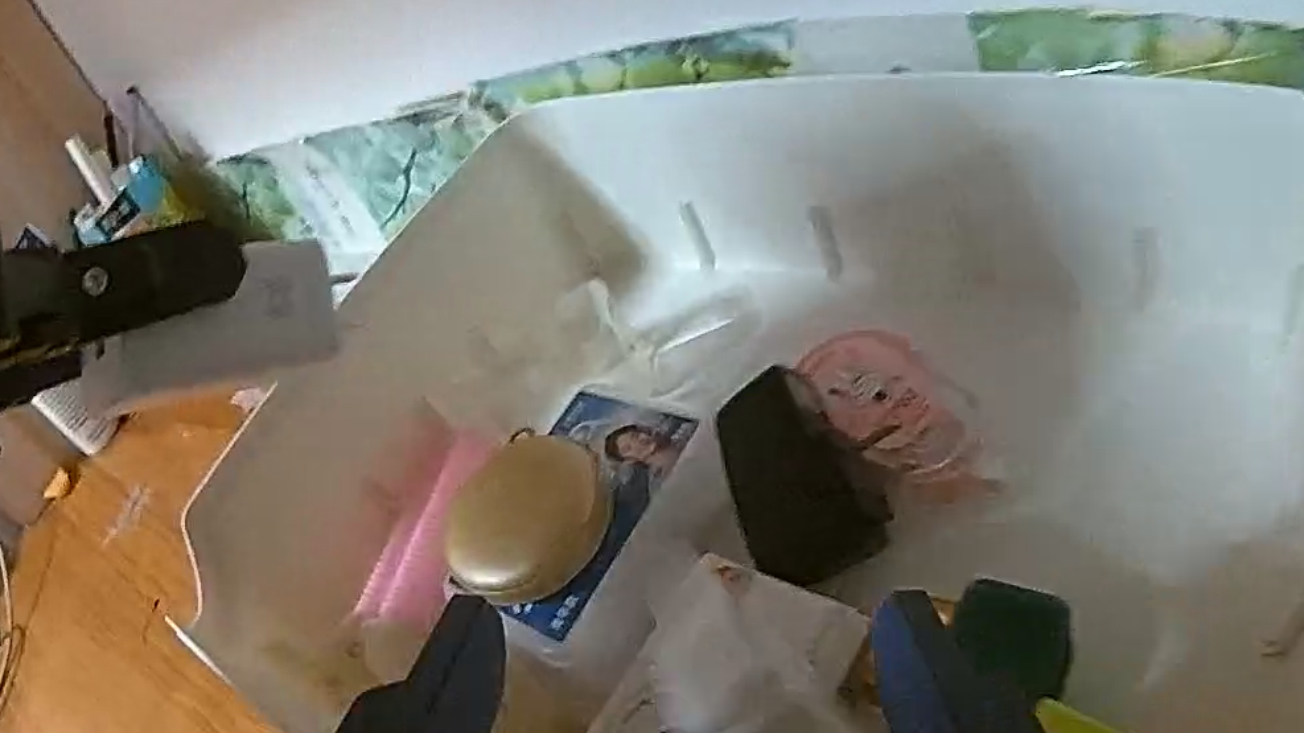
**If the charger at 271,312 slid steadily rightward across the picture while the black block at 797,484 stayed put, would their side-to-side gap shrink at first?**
yes

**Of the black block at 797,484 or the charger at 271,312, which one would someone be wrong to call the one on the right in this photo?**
the charger

